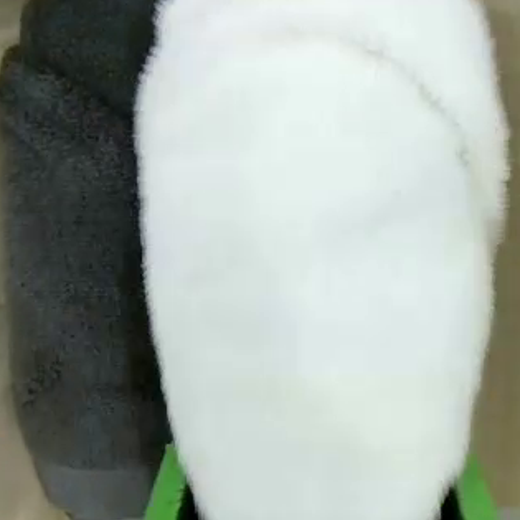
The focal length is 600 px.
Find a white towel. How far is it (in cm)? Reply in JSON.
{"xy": [321, 129], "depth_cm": 9.9}
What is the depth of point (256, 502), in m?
0.116
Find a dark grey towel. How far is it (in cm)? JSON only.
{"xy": [89, 401], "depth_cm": 18.5}
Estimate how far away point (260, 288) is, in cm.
10.7
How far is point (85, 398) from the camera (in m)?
0.185
